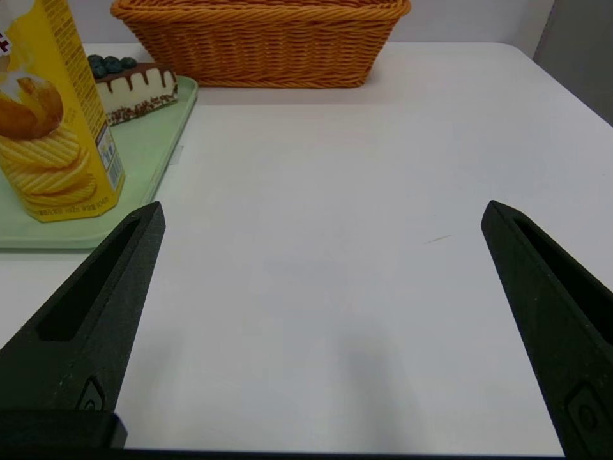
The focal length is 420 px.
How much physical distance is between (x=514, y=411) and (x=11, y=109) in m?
0.300

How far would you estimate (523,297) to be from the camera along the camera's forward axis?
0.098 meters

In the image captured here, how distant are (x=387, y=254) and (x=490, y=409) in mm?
105

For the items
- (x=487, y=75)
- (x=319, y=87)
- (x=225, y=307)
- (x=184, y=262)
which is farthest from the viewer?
(x=487, y=75)

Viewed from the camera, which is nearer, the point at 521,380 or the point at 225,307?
the point at 521,380

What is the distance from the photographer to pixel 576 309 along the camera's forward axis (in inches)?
3.16

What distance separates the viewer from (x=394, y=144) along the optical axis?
36.9cm

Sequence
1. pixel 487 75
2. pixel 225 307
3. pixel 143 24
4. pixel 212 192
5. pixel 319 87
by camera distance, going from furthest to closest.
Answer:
pixel 487 75, pixel 319 87, pixel 143 24, pixel 212 192, pixel 225 307

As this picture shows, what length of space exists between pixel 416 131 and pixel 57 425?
1.242 ft

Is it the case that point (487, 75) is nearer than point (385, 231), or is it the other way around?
point (385, 231)

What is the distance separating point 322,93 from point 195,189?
8.12 inches

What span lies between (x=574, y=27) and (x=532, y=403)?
2.125 ft

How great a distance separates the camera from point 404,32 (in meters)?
0.581

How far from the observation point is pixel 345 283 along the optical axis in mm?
246

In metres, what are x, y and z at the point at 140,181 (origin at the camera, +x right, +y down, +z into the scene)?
(-0.130, -0.037, 0.316)

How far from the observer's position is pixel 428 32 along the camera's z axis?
58.1 centimetres

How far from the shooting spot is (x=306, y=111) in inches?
16.35

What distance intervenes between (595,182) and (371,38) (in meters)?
0.232

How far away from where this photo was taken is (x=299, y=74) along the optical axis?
444 mm

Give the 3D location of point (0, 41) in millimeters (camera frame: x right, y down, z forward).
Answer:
(-154, -95, 200)

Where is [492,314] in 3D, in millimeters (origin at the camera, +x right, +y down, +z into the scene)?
(102, 46, 231)

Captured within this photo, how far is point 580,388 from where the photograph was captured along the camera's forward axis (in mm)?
77

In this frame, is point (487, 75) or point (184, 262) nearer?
point (184, 262)
